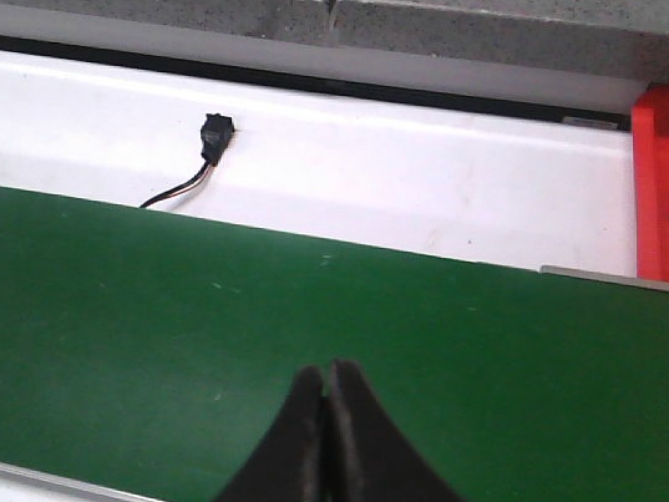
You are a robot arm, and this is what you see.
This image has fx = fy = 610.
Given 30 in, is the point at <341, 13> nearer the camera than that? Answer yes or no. yes
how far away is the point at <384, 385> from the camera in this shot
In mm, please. It's roughly 294 mm from the lens.
